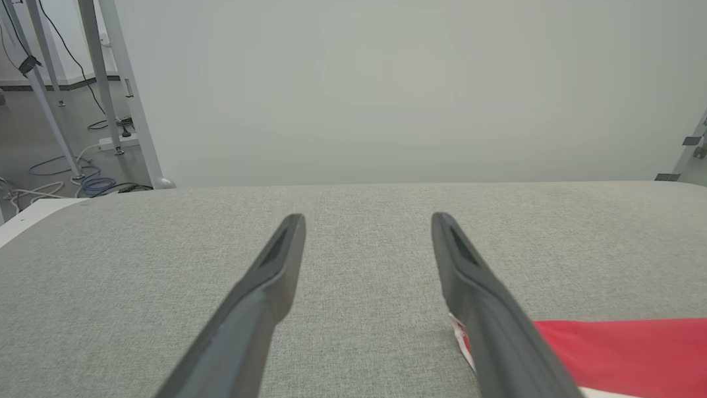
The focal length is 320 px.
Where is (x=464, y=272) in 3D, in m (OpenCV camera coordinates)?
(0.028, 0.019, 0.081)

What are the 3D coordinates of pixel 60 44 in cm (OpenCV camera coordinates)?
(-205.9, -109.0, 218.7)

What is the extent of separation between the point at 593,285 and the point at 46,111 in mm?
1603

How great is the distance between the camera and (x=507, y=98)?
0.63m

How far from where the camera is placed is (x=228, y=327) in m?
0.07

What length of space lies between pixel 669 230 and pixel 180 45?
0.79 m

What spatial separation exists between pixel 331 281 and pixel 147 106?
580 millimetres

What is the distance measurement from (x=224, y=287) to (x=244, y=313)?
0.760 ft

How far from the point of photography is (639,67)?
0.60m

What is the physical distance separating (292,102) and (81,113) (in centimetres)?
204.6

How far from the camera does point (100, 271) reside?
294 millimetres

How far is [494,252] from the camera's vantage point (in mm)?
324

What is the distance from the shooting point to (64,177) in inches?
48.57

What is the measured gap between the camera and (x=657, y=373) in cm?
21.1

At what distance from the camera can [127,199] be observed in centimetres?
42.9

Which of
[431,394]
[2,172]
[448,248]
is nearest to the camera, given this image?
[448,248]

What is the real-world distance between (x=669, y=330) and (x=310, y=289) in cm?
29.0

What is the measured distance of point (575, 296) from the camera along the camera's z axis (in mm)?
276

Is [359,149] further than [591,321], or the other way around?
[359,149]

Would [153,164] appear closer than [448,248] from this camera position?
No

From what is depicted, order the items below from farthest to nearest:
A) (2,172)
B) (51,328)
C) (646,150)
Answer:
(2,172)
(646,150)
(51,328)

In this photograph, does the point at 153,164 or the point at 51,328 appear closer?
the point at 51,328

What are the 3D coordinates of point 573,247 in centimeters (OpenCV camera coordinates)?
(23.3, 5.1, 33.5)
